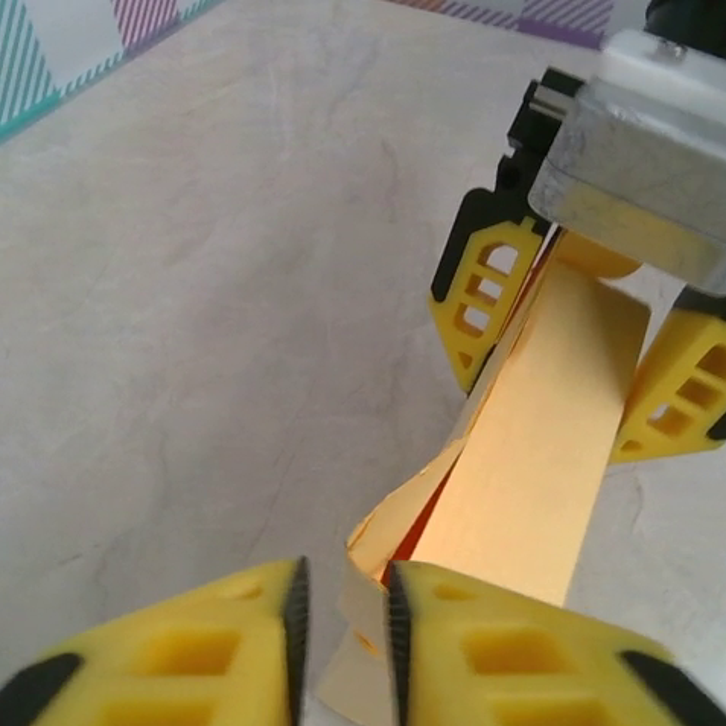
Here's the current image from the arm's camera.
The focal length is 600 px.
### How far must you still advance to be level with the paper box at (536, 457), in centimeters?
7.4cm.

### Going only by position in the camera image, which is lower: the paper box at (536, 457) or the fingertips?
The fingertips.

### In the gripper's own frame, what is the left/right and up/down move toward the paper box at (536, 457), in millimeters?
Right 54mm / down 26mm.

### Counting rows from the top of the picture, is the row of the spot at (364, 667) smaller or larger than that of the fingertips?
Larger.

